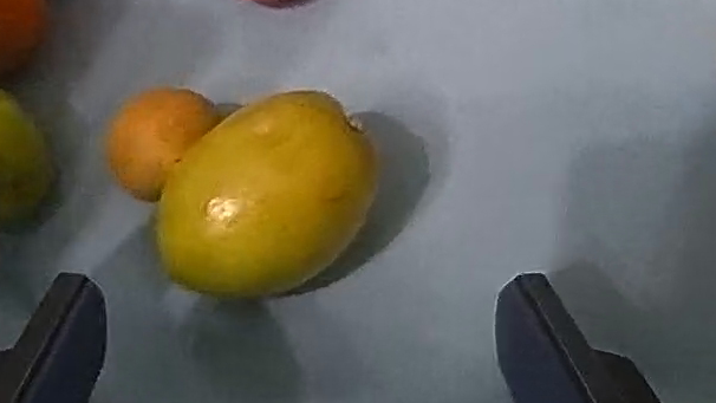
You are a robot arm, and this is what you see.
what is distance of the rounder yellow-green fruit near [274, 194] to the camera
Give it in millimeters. That's 126 mm.
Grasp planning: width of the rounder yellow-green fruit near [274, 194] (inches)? Roughly 1.8 in.
